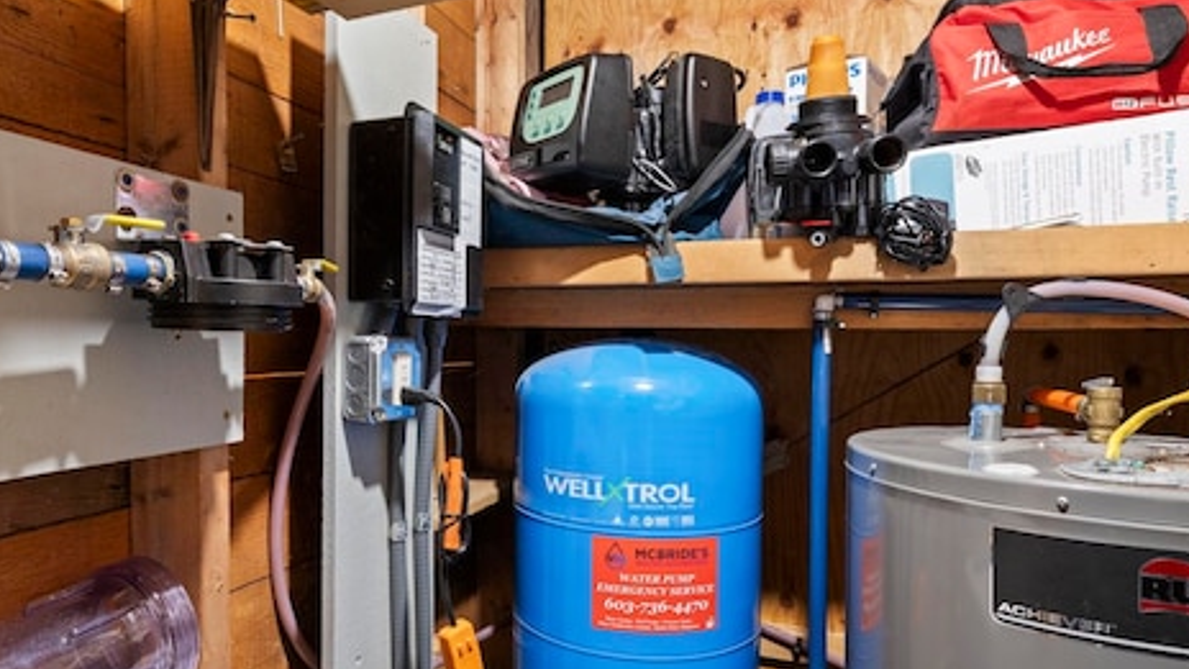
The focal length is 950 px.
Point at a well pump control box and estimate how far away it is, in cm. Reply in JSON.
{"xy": [416, 214], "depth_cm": 129.8}
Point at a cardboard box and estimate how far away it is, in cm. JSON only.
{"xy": [1087, 173], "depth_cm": 127.2}
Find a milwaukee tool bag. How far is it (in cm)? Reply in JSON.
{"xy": [1062, 57], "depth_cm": 131.6}
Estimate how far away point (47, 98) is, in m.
1.046
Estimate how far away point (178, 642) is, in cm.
112.3
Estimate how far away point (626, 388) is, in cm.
139.8
